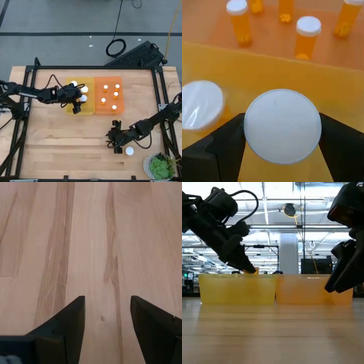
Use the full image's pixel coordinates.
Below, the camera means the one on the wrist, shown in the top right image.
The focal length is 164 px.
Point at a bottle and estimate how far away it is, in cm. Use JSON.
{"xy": [281, 126], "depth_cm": 9.2}
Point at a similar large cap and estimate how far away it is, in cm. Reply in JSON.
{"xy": [197, 105], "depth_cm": 12.9}
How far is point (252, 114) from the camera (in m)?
0.096
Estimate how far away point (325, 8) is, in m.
0.280
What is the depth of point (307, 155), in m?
0.086
